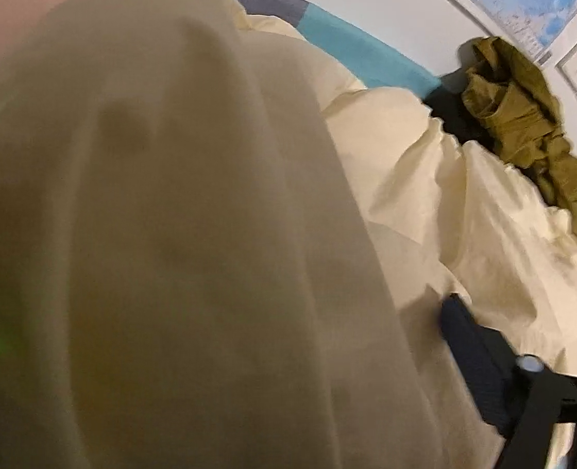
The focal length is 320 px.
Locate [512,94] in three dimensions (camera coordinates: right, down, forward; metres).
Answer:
(0.241, -0.154, 0.258)

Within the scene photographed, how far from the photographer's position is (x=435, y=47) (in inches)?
11.72

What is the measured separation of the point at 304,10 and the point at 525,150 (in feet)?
0.94

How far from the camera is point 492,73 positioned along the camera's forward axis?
0.29 m

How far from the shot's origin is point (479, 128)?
0.921 ft

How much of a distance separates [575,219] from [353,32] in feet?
1.30

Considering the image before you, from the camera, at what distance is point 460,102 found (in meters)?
0.30

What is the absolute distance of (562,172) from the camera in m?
0.30

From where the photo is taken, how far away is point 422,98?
0.34 m

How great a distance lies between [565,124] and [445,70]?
0.909 ft

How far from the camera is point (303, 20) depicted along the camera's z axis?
26.9cm

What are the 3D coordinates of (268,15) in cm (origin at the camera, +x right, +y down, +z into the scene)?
(-2.8, -21.6, 26.1)

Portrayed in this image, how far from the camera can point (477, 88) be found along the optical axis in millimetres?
283

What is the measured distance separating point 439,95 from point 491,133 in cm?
8.3

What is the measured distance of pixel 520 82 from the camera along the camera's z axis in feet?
0.84

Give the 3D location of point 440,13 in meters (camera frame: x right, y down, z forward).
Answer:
(0.161, -0.248, 0.259)
